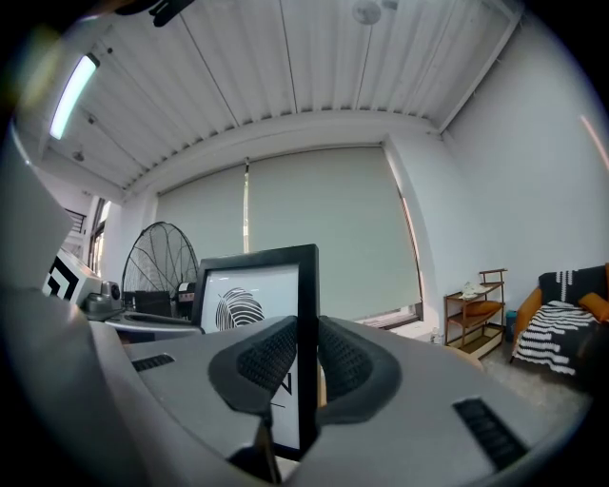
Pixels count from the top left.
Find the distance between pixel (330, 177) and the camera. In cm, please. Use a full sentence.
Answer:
Seen from the camera, pixel (330, 177) lies at a depth of 168.8 centimeters.
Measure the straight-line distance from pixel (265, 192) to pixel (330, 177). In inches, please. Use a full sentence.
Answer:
The 3D distance between pixel (265, 192) and pixel (330, 177) comes to 32.6 inches.
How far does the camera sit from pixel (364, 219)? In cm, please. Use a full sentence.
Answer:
The distance from the camera to pixel (364, 219) is 156.5 centimeters.
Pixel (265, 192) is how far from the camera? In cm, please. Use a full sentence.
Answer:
From the viewpoint of this photo, pixel (265, 192) is 170.8 centimeters away.
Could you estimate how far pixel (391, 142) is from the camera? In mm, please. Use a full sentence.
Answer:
From the viewpoint of this photo, pixel (391, 142) is 1520 millimeters away.
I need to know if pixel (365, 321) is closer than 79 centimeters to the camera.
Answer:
No.
